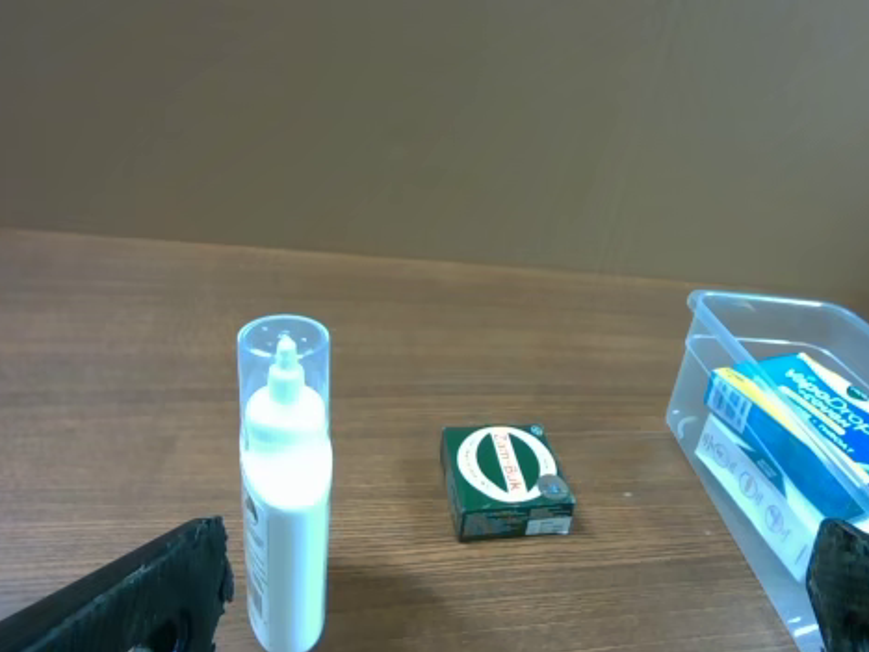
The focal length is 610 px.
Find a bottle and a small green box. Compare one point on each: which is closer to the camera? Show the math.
Bottle: pixel (285, 344), depth ≈ 20.1 cm
Small green box: pixel (511, 498), depth ≈ 31.4 cm
Depths: 20.1 < 31.4
Closer to the camera: bottle
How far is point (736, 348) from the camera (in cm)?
34.7
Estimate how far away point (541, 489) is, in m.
0.321
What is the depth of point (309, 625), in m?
0.238
